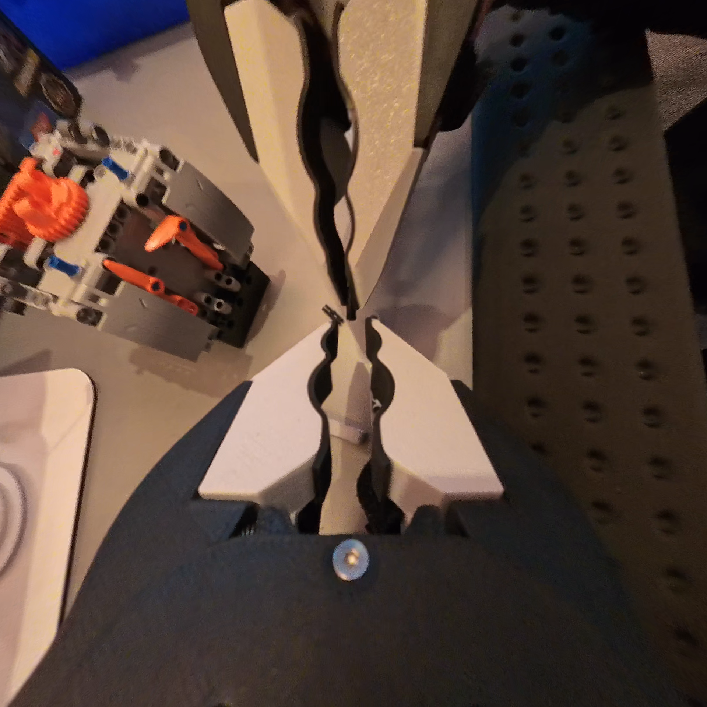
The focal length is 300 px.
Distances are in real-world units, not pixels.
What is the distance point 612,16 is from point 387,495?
11.77 inches

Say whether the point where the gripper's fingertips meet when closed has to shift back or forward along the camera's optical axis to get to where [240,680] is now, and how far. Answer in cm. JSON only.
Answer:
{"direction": "back", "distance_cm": 11.4}

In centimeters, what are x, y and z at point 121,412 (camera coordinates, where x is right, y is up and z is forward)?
(-17.4, -4.5, 22.3)

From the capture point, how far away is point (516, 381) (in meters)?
0.150

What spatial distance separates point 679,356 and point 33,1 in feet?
1.972

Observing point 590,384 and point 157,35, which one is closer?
point 590,384

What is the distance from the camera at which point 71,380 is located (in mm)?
237

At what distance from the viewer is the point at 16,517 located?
0.698 ft

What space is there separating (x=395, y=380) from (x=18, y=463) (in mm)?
313

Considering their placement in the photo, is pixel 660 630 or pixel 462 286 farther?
pixel 462 286

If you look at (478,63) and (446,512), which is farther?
(478,63)

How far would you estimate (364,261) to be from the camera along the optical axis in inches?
4.64

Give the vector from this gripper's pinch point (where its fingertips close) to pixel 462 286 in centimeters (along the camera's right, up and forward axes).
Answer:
(6.9, 2.7, 3.6)

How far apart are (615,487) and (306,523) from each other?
0.155 meters

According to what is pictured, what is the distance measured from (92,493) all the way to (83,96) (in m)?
0.421

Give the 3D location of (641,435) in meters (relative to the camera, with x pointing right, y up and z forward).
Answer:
(0.129, -0.037, 0.132)

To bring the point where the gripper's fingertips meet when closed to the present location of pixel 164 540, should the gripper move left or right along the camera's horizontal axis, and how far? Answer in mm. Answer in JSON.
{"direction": "left", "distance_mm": 35}

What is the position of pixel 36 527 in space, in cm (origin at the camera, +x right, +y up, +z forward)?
(-22.7, -12.5, 21.2)

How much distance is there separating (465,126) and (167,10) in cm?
34.7

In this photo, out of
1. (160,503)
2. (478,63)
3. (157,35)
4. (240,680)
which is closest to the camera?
(240,680)

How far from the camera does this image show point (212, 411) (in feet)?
0.273

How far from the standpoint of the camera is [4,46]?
265mm

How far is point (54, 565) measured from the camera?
0.202 m

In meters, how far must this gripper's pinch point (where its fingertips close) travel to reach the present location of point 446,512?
0.104

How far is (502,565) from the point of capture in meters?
0.049

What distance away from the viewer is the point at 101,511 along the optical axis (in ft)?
0.681

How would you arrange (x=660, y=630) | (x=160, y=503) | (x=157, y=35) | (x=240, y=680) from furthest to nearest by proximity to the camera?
1. (x=157, y=35)
2. (x=660, y=630)
3. (x=160, y=503)
4. (x=240, y=680)
